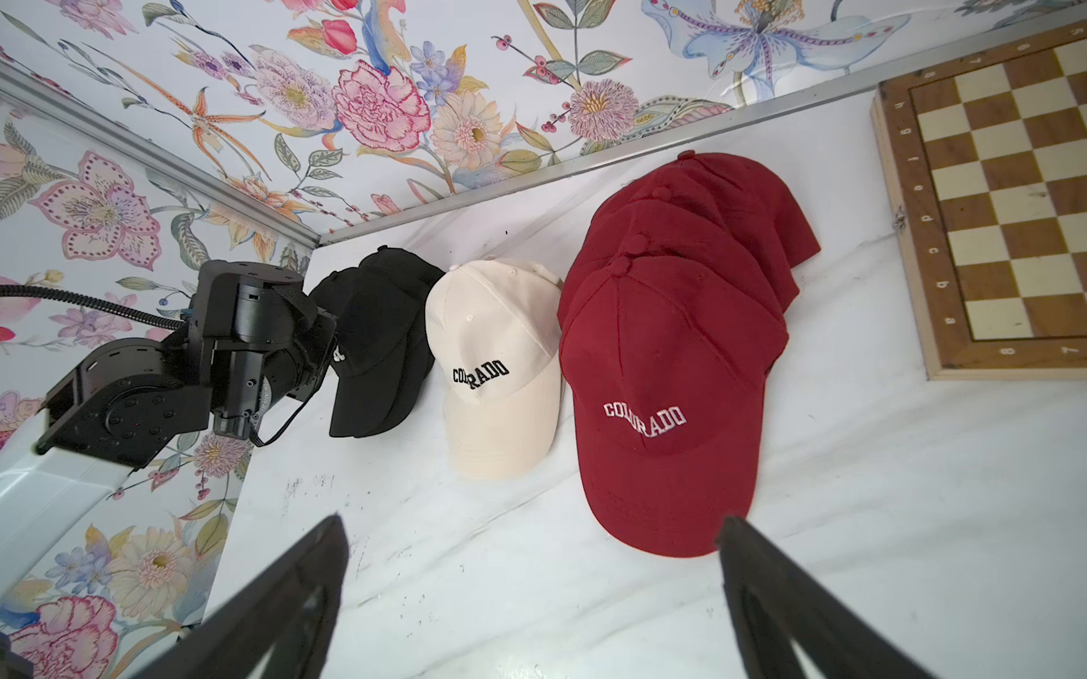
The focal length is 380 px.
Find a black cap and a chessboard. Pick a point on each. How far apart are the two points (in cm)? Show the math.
Black cap: pixel (382, 359), depth ≈ 56.2 cm
Chessboard: pixel (979, 121), depth ≈ 28.6 cm
Gap in the image plane ≈ 59.0 cm
Depth gap = 56.2 − 28.6 = 27.6 cm
Distance = √(gap in the image plane² + depth gap²) = √(59.0² + 27.6²) = 65.1 cm
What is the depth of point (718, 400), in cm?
30.1
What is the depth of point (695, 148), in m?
0.437
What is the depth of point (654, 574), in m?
0.335
